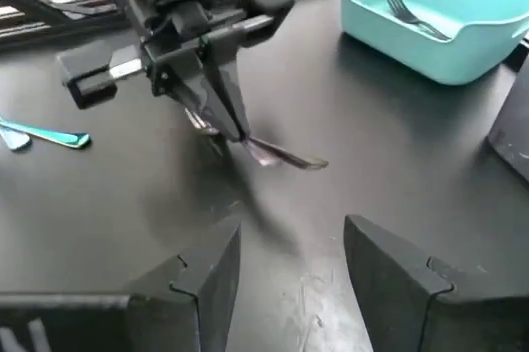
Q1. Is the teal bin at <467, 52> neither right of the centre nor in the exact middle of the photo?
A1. no

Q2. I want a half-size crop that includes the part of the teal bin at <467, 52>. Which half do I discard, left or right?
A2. left

